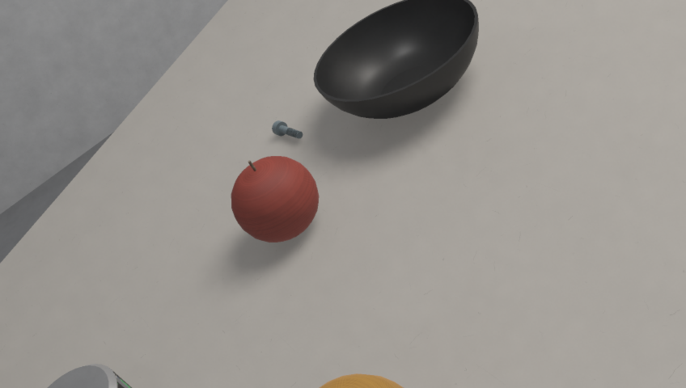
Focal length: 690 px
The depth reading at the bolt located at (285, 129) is 28 in.
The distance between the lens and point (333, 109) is 28 in.
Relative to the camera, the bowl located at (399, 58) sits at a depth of 28 in.
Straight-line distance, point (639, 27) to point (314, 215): 13 in.
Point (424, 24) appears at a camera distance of 28 in.
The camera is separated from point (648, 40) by 23 in.
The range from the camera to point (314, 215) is 23 in.
